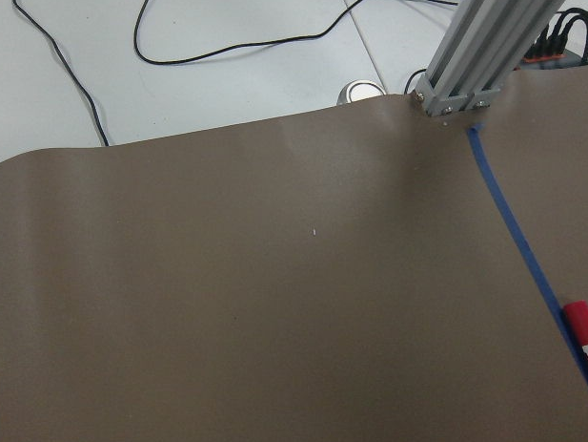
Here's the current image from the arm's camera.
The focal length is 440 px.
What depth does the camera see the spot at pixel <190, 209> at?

I'd estimate 13.4 inches.

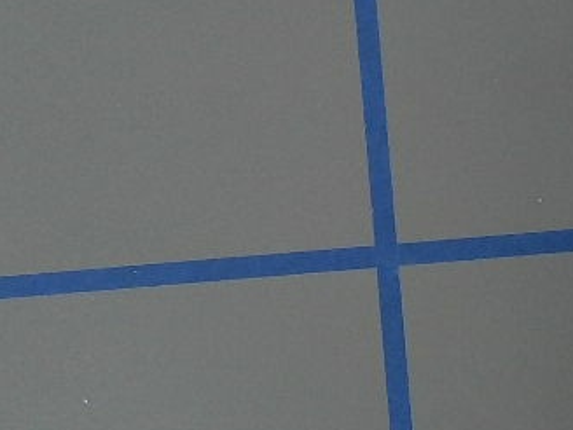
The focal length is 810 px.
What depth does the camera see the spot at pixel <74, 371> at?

I'd estimate 14.7 inches.

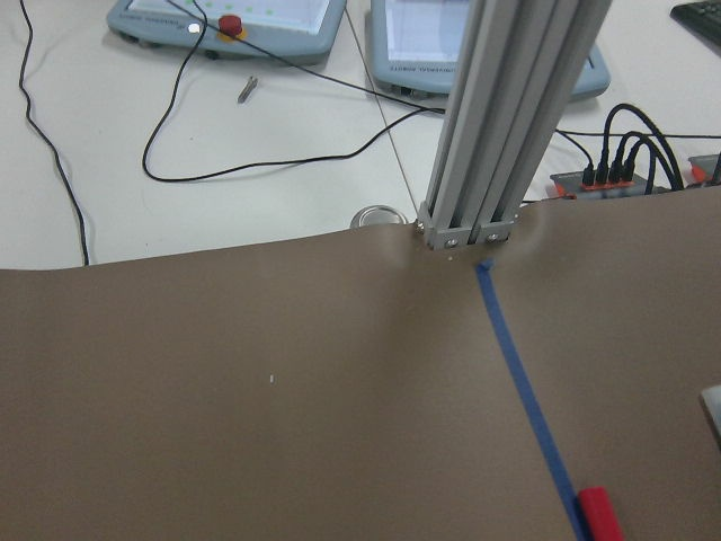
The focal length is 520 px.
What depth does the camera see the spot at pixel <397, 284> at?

I'd estimate 15.1 inches.

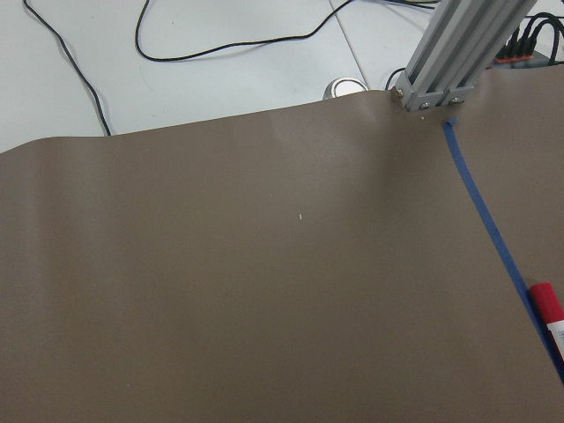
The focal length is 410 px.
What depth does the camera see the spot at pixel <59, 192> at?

I'd estimate 12.9 inches.

